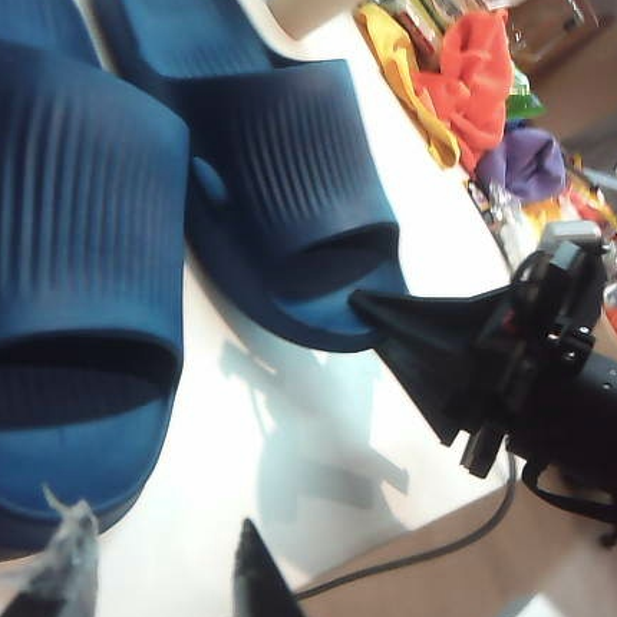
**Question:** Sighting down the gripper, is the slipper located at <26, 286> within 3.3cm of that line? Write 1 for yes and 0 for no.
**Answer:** 0

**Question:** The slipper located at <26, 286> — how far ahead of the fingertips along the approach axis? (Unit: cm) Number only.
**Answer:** 10.0

